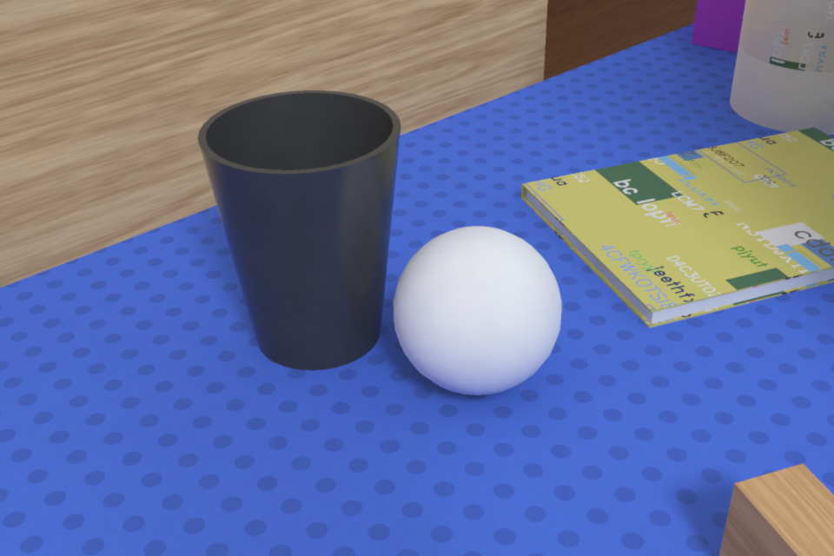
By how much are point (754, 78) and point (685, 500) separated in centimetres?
34.8

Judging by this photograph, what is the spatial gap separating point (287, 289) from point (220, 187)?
48 mm

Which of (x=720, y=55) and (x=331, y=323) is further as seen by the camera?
(x=720, y=55)

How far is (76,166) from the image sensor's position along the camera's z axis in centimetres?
76.7

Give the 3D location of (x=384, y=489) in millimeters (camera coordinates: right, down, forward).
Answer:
(-12, 76, 353)

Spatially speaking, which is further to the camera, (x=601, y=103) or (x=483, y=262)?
(x=601, y=103)

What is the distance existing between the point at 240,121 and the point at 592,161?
24.4cm

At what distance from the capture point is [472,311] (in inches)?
14.00

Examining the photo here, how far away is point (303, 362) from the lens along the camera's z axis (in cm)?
41.0

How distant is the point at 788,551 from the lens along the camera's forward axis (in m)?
0.28

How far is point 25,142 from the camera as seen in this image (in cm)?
73.2

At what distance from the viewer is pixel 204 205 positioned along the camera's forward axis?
864mm

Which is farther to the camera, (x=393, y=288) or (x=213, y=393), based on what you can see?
(x=393, y=288)

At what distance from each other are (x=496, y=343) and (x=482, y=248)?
0.119 ft

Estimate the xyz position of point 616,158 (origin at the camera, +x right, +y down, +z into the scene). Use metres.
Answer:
(0.118, -0.070, 0.577)

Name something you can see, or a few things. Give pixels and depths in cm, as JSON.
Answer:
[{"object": "book", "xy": [701, 223], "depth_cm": 49.2}, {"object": "cup", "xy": [307, 218], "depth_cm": 36.3}]

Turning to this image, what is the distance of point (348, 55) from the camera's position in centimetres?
90.5

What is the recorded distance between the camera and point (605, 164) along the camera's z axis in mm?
571
